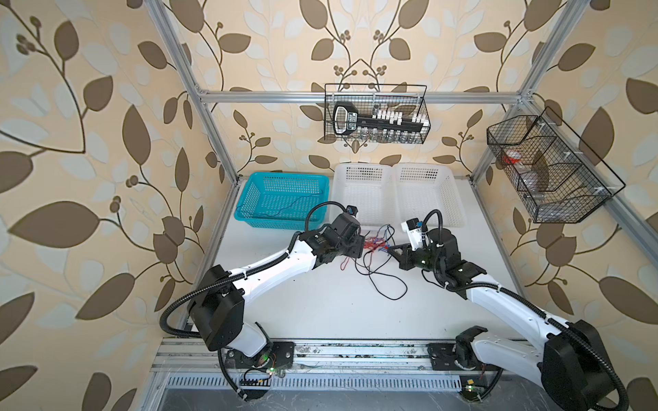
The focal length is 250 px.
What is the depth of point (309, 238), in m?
0.591
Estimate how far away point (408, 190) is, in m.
1.171
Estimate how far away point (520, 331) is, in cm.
48.0
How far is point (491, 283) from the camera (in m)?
0.549
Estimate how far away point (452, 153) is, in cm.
114.1
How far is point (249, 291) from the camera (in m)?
0.444
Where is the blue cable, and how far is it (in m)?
(299, 200), 1.143 m
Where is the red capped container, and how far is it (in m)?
(510, 157), 0.818 m
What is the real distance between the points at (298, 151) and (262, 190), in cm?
24.1
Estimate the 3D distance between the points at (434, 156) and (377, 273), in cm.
61.5
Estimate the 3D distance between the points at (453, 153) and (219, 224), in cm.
109.4
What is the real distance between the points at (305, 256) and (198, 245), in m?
0.656
